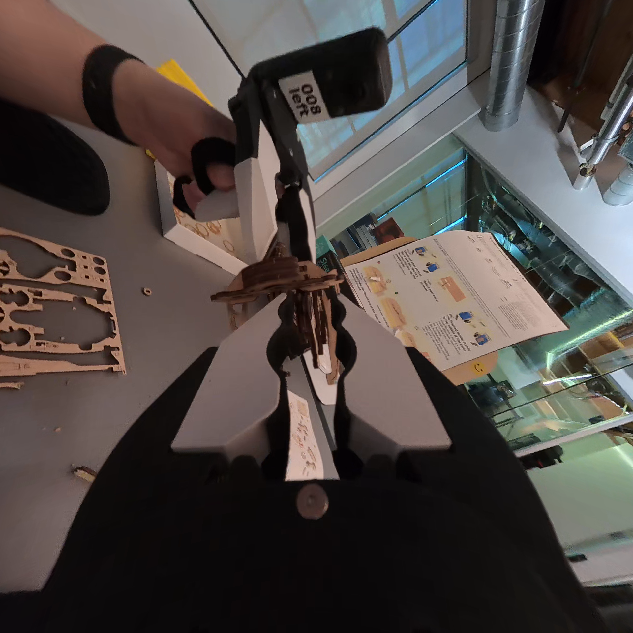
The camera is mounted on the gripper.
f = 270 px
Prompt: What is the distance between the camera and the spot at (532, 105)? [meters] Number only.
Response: 2.769

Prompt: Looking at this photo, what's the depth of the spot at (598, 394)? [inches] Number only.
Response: 136.7

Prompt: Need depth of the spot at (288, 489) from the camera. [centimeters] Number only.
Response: 5.2

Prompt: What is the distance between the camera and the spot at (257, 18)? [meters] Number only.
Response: 2.118

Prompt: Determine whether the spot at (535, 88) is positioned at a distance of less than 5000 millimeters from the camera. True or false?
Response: true

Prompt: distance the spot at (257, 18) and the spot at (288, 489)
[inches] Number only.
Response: 126.4

